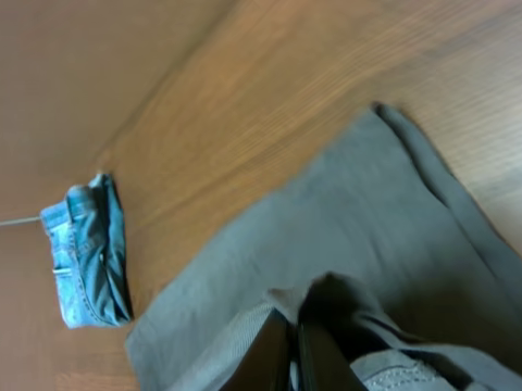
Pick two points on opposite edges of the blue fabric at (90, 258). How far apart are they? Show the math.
Actual size ~ 21.5 cm
Edges: (75, 186), (105, 326)
Apparent size = sqrt((105 - 75)**2 + (326 - 186)**2) = 143 px
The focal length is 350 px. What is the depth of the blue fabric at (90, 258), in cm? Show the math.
Distance = focal length * actual size / apparent size = 350 * 21.5 / 143 = 52.6 cm
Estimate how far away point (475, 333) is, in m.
0.205
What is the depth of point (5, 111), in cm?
42.9
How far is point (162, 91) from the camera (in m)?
0.468
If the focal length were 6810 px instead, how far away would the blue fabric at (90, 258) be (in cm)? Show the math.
Distance = focal length * actual size / apparent size = 6810 * 21.5 / 143 = 1023.9 cm
